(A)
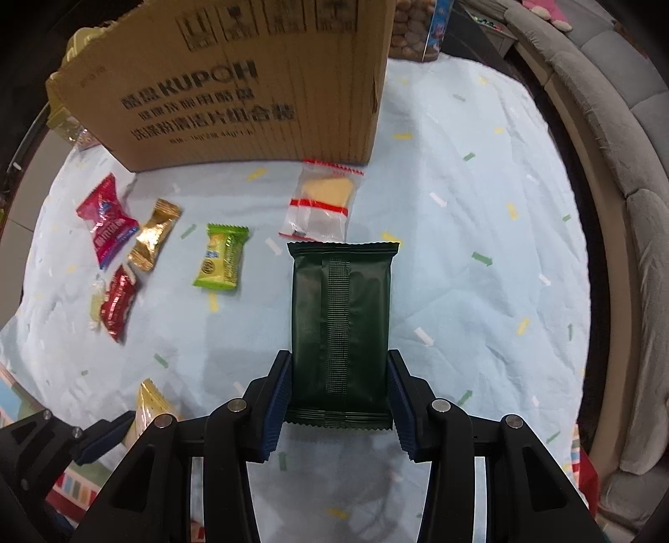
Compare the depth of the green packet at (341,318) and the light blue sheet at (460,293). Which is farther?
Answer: the light blue sheet
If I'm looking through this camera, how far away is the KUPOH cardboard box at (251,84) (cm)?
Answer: 9.9 cm
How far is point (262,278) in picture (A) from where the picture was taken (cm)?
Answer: 15.8 cm
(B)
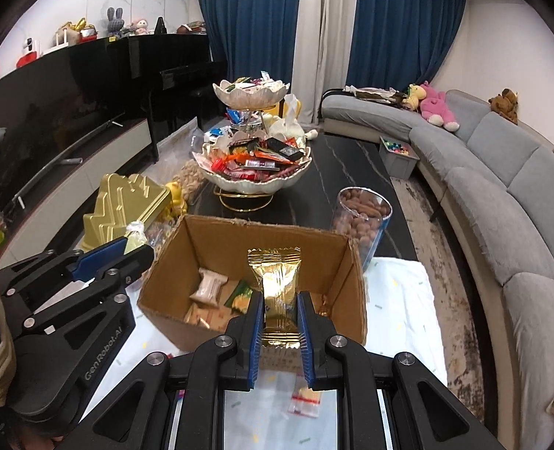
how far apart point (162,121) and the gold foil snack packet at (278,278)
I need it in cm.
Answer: 199.0 cm
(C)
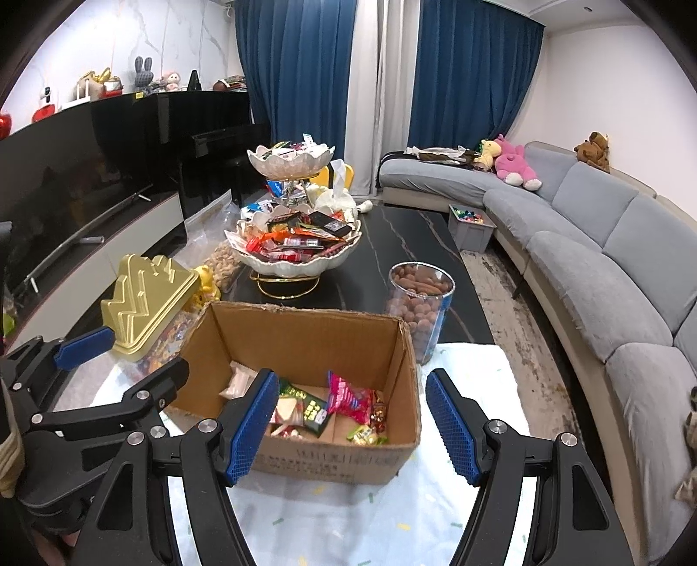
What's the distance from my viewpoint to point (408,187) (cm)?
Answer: 170.1 cm
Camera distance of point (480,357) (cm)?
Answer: 42.7 cm
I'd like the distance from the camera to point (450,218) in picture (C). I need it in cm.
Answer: 167.2 cm
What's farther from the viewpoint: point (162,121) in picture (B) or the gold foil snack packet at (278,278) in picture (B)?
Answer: point (162,121) in picture (B)
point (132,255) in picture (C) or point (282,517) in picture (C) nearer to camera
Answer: point (282,517) in picture (C)
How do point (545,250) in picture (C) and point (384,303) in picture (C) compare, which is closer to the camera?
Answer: point (384,303) in picture (C)
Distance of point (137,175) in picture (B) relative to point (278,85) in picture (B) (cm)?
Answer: 37.5 cm
